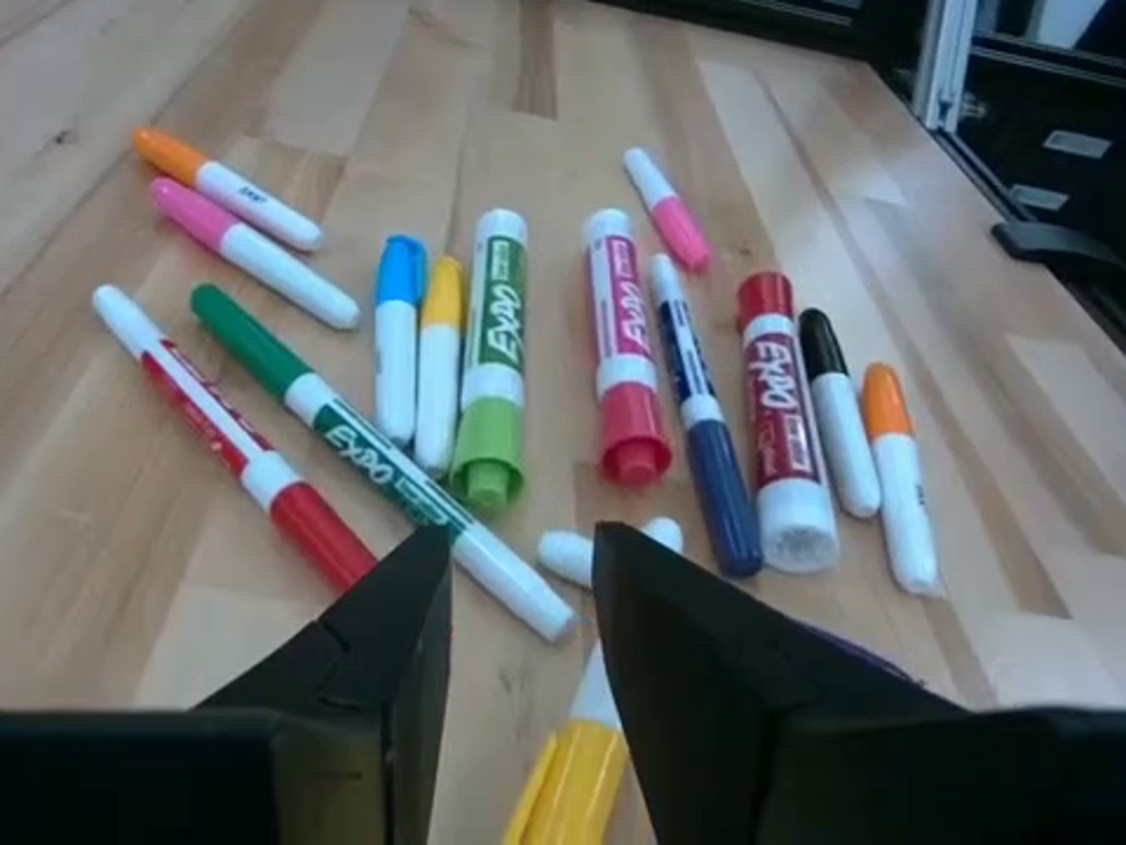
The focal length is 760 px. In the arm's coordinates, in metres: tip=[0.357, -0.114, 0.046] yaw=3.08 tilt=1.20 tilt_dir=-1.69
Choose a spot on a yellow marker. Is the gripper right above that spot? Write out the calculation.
Yellow marker: pixel (561, 787)
Where the gripper would land: (472, 741)
Offset right in the image ~ 0.014 m
Offset up in the image ~ -0.012 m
Image right, in the arm's axes = (cos(yaw), sin(yaw)) = (cos(3.08), sin(3.08)) = (-0.998, 0.062)
Image up, in the arm's axes = (-sin(yaw), cos(yaw)) = (-0.062, -0.998)
Move = offset right * image right + offset up * image up = 0.014 * (-0.998, 0.062) + (-0.012) * (-0.062, -0.998) = (-0.013, 0.013) m
Goal = tip + move = (0.357, -0.114) + (-0.013, 0.013) = (0.344, -0.101) m
Length of the move = sqrt((-0.013)**2 + 0.013**2) = 0.018 m
Lined up (within 0.02 m)? 0.018 < 0.02, so yes
